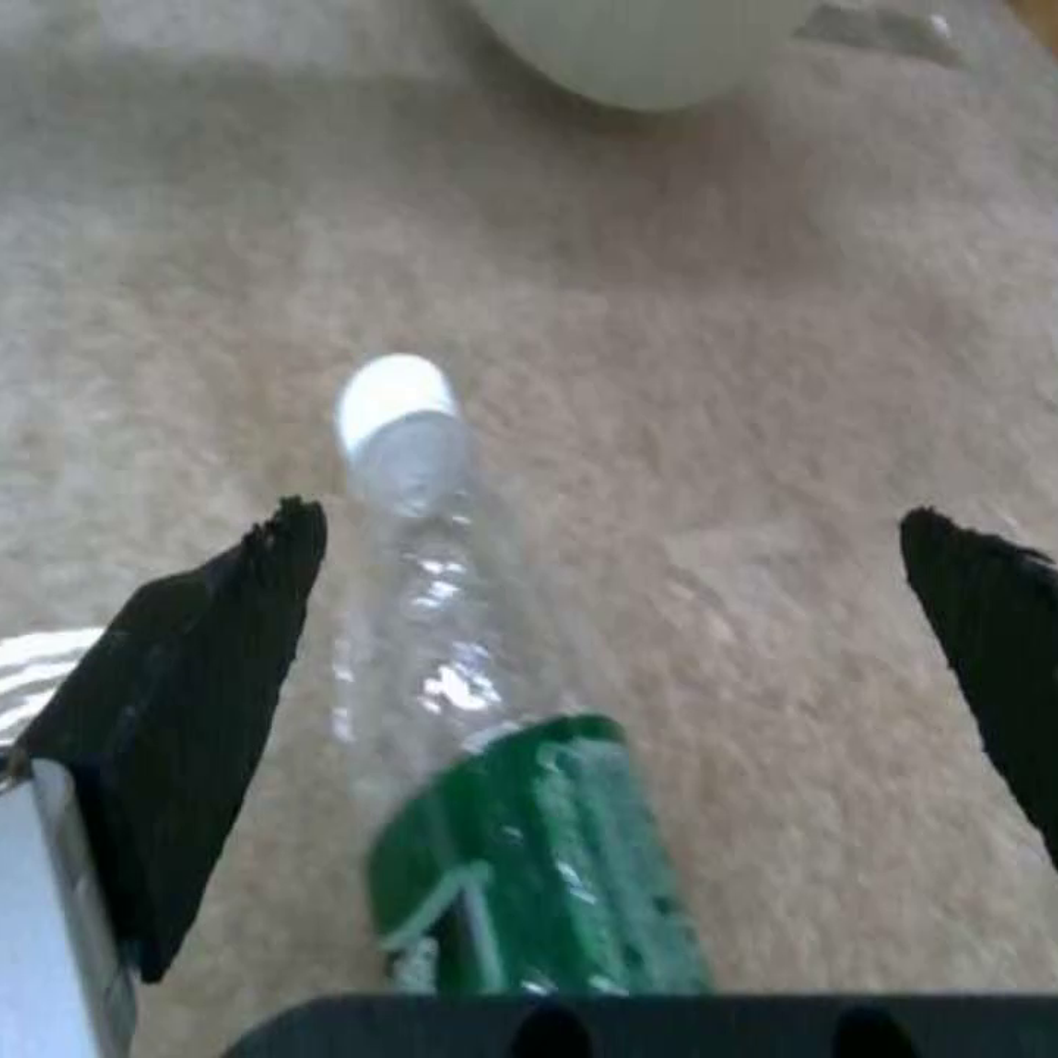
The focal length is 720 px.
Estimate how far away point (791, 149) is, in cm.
40.2
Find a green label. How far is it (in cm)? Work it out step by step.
Position in the image: (522, 872)
Opposite edges: (382, 938), (659, 844)
Size in pixels = √((659 − 382)² + (938 − 844)²) = 293 px
True size ≈ 5.3 cm
Distance from the camera = focal length × true size / size in pixels = 720 × 5.3 / 293 = 13.0 cm
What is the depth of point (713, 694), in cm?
22.1
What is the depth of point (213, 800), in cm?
8.6
